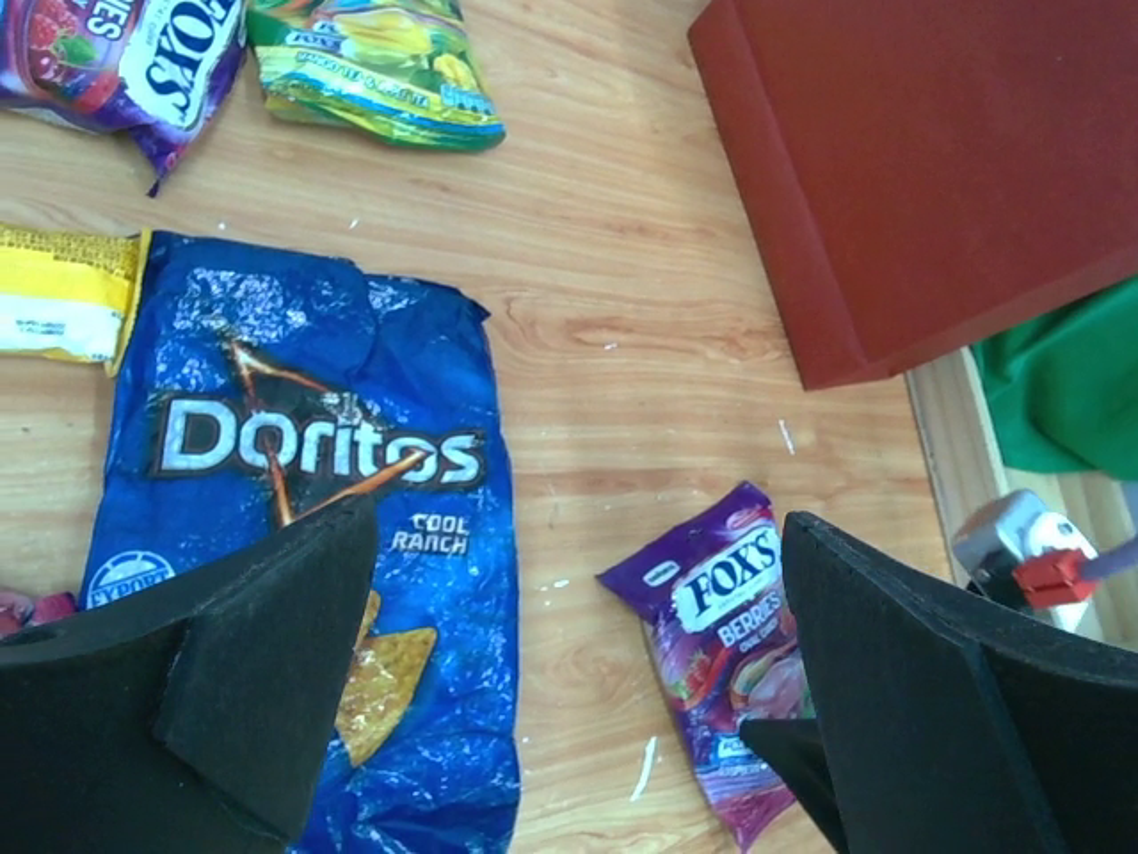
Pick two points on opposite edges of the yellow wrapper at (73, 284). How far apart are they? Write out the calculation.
Actual size ≈ 5.2 cm
Edges: (70, 362), (75, 234)
Apparent size = √((75 - 70)² + (362 - 234)²) = 128 px
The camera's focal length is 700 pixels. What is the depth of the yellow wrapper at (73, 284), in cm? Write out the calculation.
Depth = focal length · actual size / apparent size = 700 · 5.2 / 128 = 28.4 cm
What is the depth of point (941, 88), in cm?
41.0
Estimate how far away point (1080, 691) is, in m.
0.061
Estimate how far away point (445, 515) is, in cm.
31.2
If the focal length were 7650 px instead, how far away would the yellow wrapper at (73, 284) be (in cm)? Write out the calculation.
Depth = focal length · actual size / apparent size = 7650 · 5.2 / 128 = 310.8 cm
